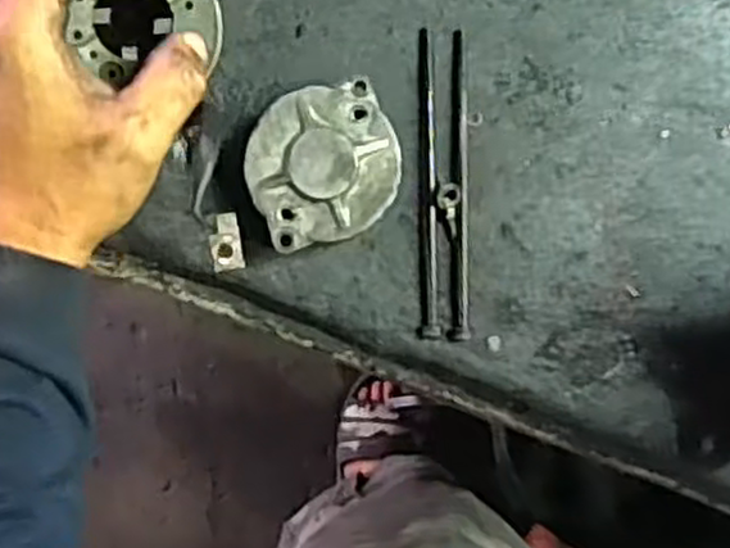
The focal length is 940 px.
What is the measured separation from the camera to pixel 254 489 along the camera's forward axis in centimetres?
133.0

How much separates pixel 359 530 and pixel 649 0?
1.244 feet

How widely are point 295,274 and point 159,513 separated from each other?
2.974 ft

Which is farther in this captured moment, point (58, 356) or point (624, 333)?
point (624, 333)

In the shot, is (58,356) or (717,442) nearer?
(58,356)

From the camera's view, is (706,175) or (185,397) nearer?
(706,175)

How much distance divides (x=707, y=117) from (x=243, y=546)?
99.6 centimetres

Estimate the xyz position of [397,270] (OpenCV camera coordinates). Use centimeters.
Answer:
(1.7, -0.2, 52.0)

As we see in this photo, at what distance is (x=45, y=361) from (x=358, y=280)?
0.20 meters

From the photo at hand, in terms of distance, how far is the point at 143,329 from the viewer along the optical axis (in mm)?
1309

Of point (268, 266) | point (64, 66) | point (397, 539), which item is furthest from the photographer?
point (397, 539)

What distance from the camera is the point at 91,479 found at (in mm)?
1290

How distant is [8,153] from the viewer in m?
0.34

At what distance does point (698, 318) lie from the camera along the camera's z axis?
528 mm

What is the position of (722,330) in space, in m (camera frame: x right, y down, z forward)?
(0.191, 0.030, 0.530)

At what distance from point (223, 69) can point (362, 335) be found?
166mm

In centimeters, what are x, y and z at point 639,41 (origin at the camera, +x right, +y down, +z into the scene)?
(14.6, -12.5, 51.9)

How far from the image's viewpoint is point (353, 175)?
47.8 cm

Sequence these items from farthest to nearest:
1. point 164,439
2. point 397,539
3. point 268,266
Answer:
point 164,439
point 397,539
point 268,266

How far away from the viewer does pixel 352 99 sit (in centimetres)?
47.9

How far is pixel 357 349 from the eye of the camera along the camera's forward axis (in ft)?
1.77

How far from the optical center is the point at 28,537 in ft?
1.14

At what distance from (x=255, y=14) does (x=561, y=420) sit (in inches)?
10.99
